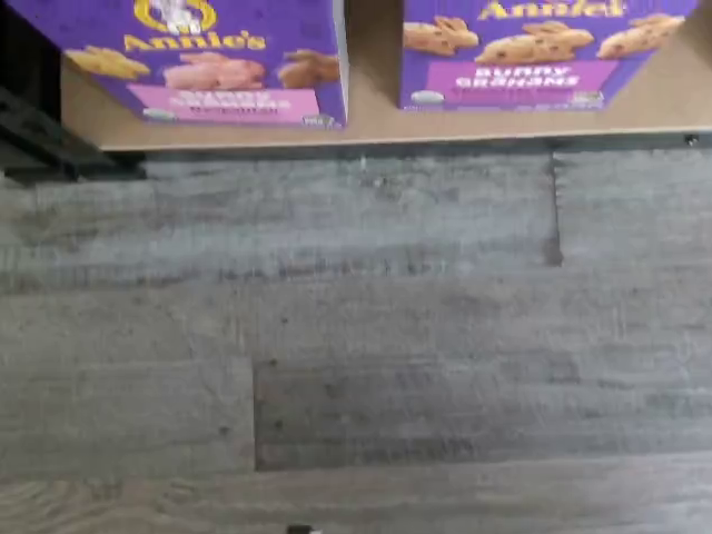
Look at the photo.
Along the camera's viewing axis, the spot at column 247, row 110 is 0.421 m out.
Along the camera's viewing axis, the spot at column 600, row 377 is 0.506 m out.
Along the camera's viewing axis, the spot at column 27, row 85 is 0.416 m out.
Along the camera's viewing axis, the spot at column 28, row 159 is 0.483 m out.
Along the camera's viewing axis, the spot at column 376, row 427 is 0.508 m out.
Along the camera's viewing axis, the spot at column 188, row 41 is 0.318 m out.
